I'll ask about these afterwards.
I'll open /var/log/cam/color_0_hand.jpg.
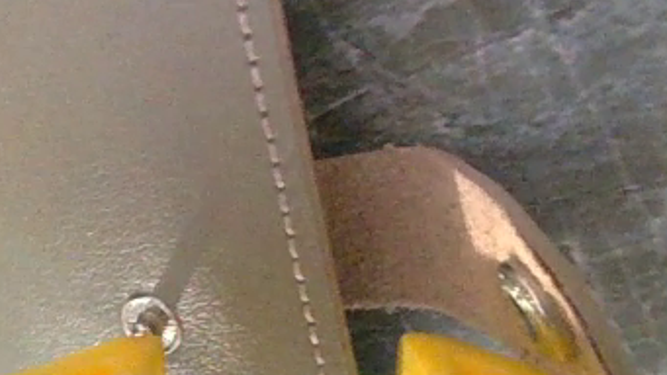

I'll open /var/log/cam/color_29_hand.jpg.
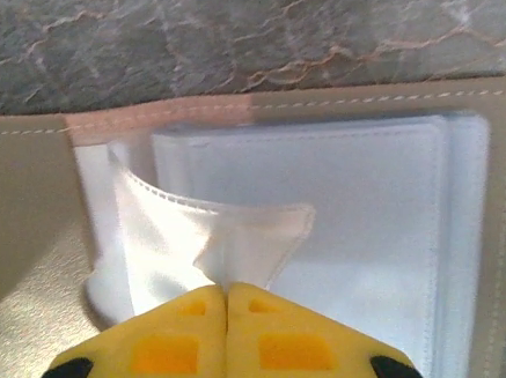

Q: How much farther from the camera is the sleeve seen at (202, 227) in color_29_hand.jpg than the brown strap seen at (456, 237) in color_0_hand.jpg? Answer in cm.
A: 2.8 cm.
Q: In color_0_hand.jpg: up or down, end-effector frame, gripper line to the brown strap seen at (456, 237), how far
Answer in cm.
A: Up: 1.9 cm.
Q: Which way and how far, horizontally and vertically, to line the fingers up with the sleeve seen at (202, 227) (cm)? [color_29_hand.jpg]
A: Left: 0.7 cm, then up: 0.2 cm.
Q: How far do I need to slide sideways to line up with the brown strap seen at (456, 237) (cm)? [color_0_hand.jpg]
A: Right: 2.0 cm.
